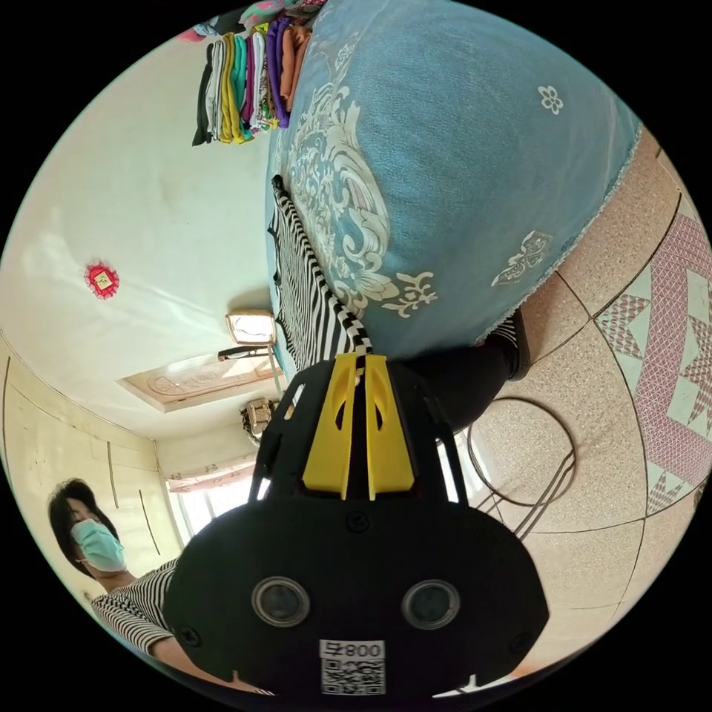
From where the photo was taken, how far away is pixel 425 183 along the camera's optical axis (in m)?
0.085

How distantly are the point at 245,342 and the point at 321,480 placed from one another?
158.0 centimetres

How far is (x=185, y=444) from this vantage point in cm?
255.4

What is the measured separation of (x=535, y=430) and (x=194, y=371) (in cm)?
235.9

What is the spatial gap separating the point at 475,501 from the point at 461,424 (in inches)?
28.07

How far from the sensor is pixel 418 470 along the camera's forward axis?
0.204 ft

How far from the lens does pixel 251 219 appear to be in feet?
2.495

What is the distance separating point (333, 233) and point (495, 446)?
0.735 m

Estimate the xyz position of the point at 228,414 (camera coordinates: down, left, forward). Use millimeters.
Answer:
(778, 1825, 2597)

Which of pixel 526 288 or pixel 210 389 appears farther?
pixel 210 389

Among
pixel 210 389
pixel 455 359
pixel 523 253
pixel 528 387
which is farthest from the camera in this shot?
pixel 210 389

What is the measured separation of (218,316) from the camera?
45.82 inches

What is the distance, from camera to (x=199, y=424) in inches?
98.33

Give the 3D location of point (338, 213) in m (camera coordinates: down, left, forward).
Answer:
(-0.113, 0.013, 0.137)

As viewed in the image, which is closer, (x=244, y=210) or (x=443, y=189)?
(x=443, y=189)

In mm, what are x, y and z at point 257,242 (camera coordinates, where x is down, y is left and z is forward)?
(-591, 495, 881)

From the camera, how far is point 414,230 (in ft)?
0.365

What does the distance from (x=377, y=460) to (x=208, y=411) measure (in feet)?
9.934

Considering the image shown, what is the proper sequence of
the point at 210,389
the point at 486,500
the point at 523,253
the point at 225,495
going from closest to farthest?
the point at 523,253, the point at 486,500, the point at 210,389, the point at 225,495

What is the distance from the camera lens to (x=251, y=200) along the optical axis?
68.2cm

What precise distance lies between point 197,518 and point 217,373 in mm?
2857

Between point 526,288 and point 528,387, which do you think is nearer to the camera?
point 526,288

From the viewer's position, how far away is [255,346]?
1593mm
